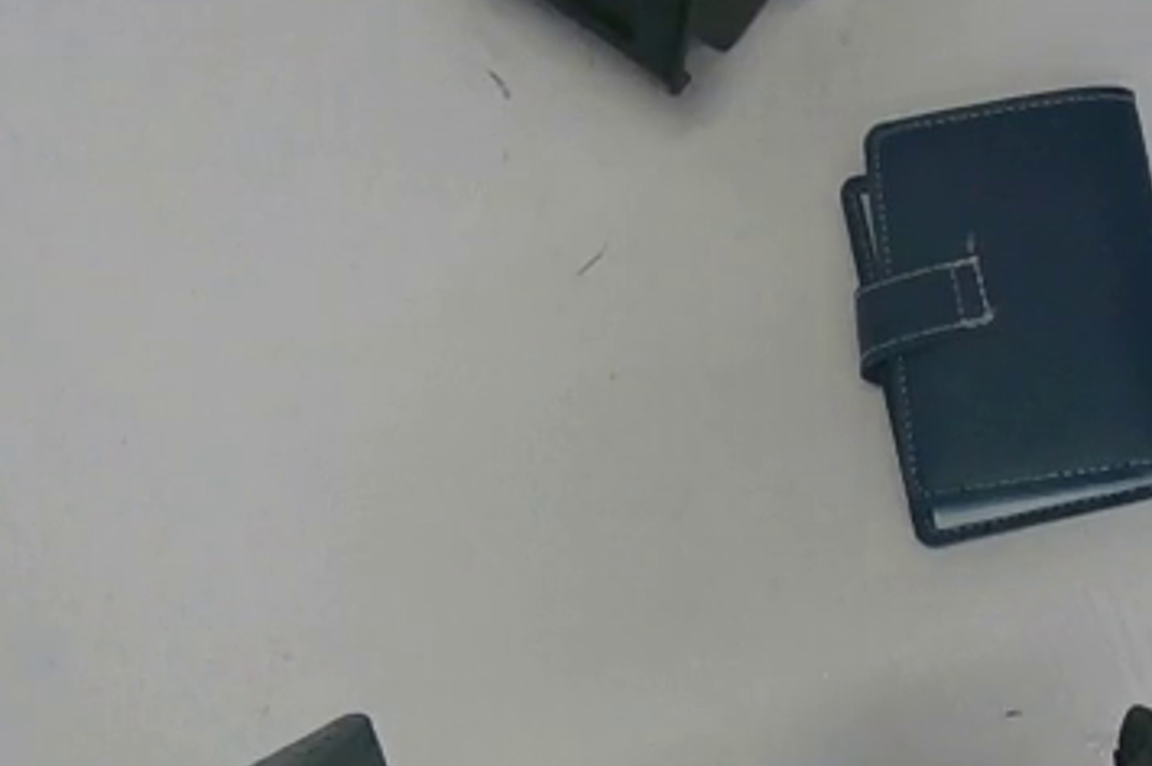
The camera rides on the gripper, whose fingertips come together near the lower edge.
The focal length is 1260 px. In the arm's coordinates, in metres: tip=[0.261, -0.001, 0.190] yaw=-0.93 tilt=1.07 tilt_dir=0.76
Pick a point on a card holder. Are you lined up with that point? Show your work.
Card holder: at (1036, 309)
Spot straight below the gripper: (934, 763)
Offset right in the image ≈ 0.032 m
Offset up in the image ≈ 0.112 m
Image right, in the arm's axes = (cos(yaw), sin(yaw)) = (cos(-0.93), sin(-0.93)) = (0.598, -0.802)
Image up, in the arm's axes = (-sin(yaw), cos(yaw)) = (0.802, 0.598)
Move = offset right × image right + offset up × image up = 0.032 × (0.598, -0.802) + 0.112 × (0.802, 0.598) = (0.109, 0.041) m
New position = tip + move = (0.261, -0.001) + (0.109, 0.041) = (0.370, 0.040) m
Length of the move = √(0.109² + 0.041²) = 0.116 m
Lined up (within 0.02 m)? 0.116 ≥ 0.02, so no
